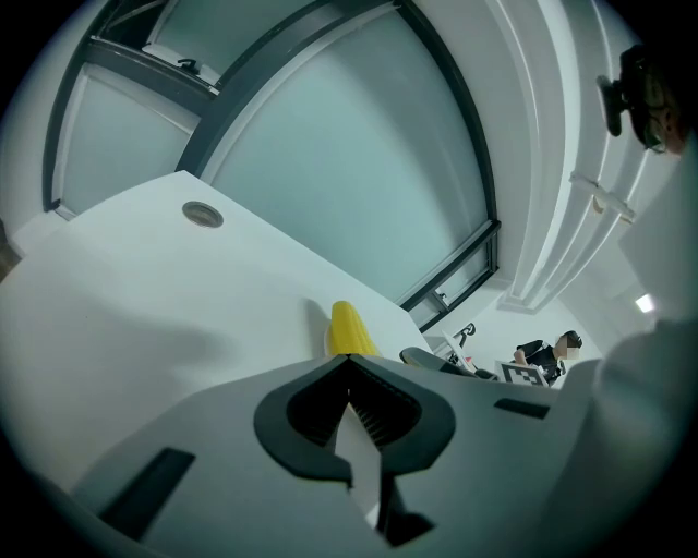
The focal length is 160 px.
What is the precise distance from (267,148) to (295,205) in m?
0.230

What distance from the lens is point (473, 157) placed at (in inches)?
25.64

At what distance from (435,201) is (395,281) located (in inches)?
23.43

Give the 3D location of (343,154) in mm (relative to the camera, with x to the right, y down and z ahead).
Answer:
(-22, -457, 525)

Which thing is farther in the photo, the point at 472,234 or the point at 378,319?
the point at 472,234

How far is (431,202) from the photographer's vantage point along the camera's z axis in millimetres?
785

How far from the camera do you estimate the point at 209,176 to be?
15.63 inches

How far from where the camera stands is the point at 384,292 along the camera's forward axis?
3.946 ft

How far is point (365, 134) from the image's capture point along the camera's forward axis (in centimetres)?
49.3

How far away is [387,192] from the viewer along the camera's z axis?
2.241 feet

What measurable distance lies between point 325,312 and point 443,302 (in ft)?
5.647

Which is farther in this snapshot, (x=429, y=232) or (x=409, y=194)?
(x=429, y=232)

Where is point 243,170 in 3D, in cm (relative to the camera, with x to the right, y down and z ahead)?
(-36.3, -37.0, 45.1)

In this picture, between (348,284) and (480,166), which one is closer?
(348,284)

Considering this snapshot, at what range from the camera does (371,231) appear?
80.2 cm

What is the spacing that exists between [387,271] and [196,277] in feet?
3.314

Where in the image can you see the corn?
[349, 330]

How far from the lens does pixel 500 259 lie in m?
1.364
